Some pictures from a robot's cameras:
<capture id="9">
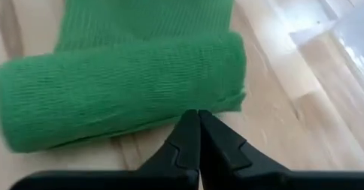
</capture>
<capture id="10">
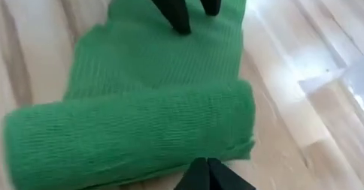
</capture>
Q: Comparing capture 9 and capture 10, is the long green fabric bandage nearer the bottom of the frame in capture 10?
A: yes
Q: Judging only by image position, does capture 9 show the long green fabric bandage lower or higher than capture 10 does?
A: higher
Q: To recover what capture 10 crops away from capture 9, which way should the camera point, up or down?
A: down
